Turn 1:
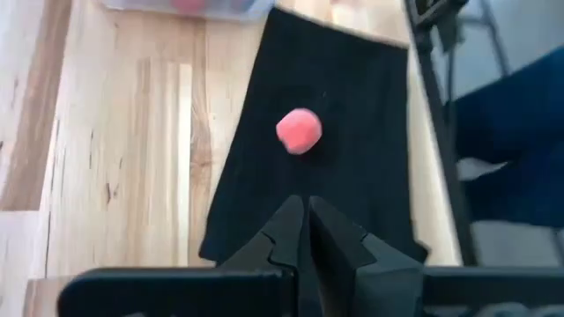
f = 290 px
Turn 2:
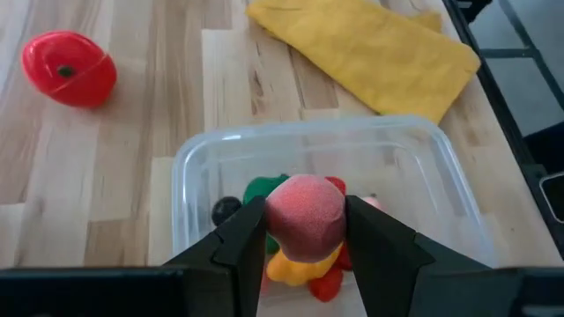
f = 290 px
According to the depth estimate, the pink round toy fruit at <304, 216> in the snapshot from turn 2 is 9.4 centimeters from the camera.
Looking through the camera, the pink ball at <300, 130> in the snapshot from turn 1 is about 20.8 centimeters away.
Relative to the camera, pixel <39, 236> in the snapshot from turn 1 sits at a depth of 17.0 centimeters.
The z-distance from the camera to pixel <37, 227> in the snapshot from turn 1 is 17.1 centimeters.
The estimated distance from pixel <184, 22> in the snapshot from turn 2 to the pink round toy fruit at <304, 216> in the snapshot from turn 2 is 28.4 centimeters.
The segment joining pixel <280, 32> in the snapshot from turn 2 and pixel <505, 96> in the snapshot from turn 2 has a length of 28.7 centimeters.
